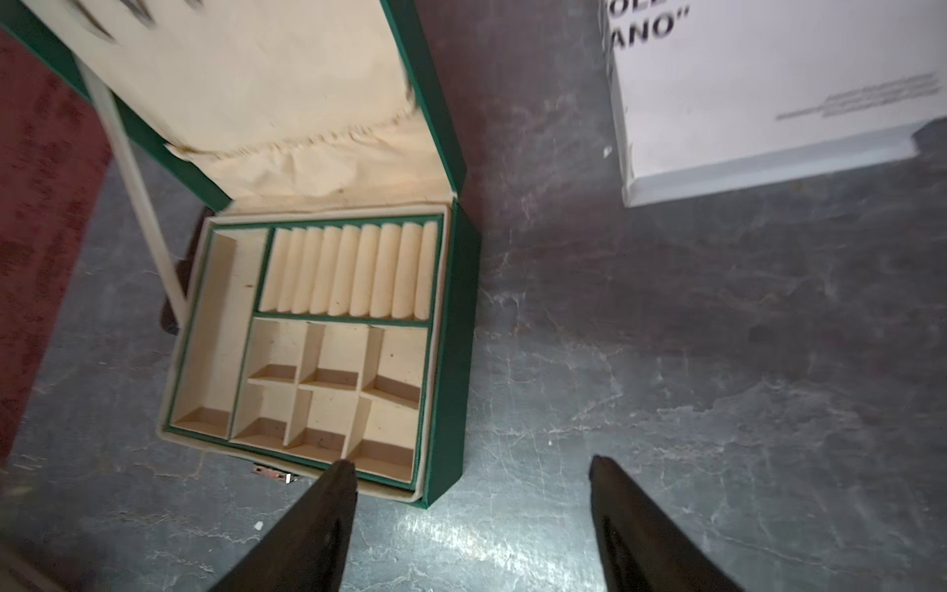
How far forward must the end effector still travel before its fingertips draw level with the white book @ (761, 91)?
15.2 centimeters
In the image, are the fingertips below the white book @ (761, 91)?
yes
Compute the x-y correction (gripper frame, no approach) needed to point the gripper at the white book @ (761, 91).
16.4 centimeters to the right, 9.8 centimeters up
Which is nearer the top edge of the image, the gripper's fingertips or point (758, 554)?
the gripper's fingertips
